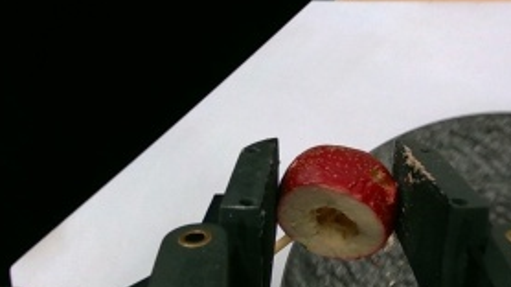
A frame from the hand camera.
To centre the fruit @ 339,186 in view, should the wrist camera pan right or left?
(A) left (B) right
B
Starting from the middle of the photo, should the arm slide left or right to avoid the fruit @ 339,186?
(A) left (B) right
A
